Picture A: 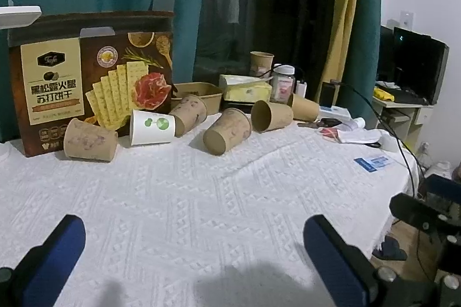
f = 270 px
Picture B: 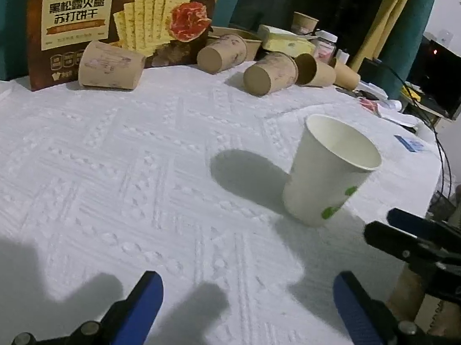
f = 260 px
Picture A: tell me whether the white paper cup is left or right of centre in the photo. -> Left.
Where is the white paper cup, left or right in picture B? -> Right.
